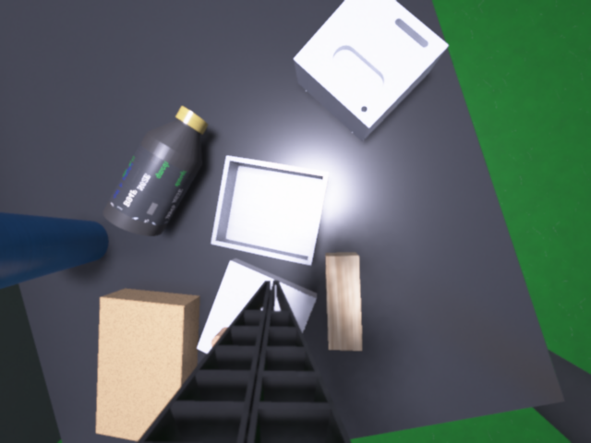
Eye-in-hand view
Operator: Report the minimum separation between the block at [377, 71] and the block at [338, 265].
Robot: ~125 mm
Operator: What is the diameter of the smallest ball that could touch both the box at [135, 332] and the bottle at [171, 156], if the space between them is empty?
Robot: ~74 mm
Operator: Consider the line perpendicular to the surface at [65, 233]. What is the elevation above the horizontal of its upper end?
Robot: ~7°
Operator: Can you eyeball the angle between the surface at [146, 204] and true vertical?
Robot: ~50°
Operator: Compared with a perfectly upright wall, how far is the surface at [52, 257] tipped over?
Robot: ~7°
